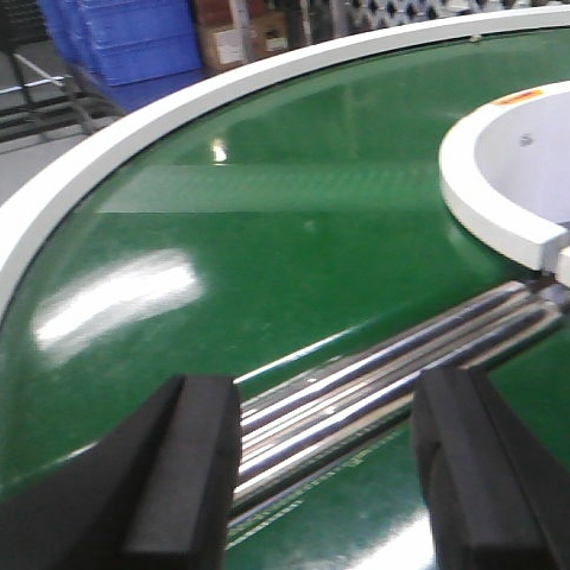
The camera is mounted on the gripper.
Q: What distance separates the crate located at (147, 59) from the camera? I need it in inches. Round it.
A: 110
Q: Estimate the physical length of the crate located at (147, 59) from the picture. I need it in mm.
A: 463
